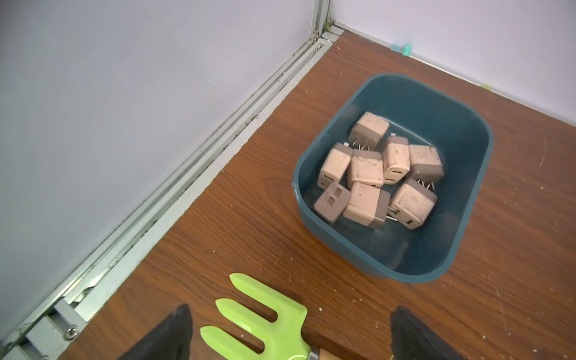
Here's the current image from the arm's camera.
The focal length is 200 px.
- camera to the dark teal storage box at pixel column 464, row 217 distance pls
Answer in cm. Digits only.
= 19.3
- Can you tell how far point column 470, row 116 is from the camera? Answer in cm. Digits only.
= 25.4
- Check whether the distance from the camera to the green hand fork at pixel column 264, row 321 is below 8cm.
= nope
- Camera-to-point column 525, row 45 range? Answer in cm. Digits only.
= 35.3
- Tell me the distance from the viewpoint to point column 110, row 208. Answer in cm. Digits only.
= 24.7
- Work out how far point column 100, row 99 is from the camera's viewpoint. Answer in cm. Digits only.
= 19.3
